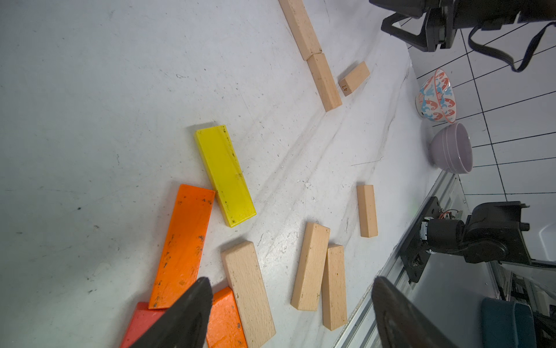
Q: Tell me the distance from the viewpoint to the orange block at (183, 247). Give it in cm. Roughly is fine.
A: About 16 centimetres from the camera.
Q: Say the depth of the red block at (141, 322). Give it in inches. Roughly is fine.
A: Somewhere near 5 inches.
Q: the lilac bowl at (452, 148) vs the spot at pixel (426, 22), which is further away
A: Looks like the lilac bowl at (452, 148).
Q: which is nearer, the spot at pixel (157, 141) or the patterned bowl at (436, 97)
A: The closer one is the spot at pixel (157, 141).
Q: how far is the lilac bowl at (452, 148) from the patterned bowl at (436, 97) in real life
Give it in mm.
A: ~112 millimetres
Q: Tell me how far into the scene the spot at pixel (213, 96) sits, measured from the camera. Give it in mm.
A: It's roughly 200 millimetres from the lens.
